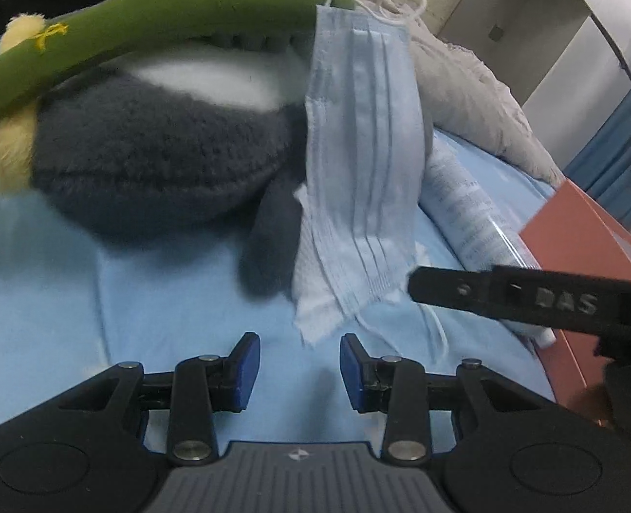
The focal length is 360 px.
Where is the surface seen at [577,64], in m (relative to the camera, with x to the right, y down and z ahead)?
(1.392, -1.008, 1.346)

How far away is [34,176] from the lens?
0.348 feet

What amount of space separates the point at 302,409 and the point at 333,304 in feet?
0.225

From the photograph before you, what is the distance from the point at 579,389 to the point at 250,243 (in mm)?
284

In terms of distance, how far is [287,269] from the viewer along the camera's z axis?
0.186 m

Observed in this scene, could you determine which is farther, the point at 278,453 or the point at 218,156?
the point at 218,156

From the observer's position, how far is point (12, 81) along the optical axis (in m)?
0.084

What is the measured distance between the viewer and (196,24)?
0.131 meters

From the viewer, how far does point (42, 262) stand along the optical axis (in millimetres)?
135

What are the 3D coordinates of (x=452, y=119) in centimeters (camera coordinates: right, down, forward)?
(21.2, -21.0, 50.6)

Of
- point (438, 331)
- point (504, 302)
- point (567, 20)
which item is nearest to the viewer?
point (504, 302)

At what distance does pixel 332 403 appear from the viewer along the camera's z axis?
165 mm

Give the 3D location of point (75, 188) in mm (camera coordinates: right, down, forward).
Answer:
(-91, -26, 116)

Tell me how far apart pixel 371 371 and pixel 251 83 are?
0.139m

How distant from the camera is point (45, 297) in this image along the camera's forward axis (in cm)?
12.7

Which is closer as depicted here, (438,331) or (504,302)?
(504,302)

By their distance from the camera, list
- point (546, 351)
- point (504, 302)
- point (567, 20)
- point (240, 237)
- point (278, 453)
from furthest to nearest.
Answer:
1. point (567, 20)
2. point (546, 351)
3. point (240, 237)
4. point (504, 302)
5. point (278, 453)

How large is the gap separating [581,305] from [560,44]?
198.9 cm

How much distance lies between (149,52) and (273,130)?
7.1 cm

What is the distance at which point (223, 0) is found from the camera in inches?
5.08

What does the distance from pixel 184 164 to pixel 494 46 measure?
7.408 ft

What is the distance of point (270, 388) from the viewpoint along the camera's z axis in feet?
0.513

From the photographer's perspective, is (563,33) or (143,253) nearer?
(143,253)
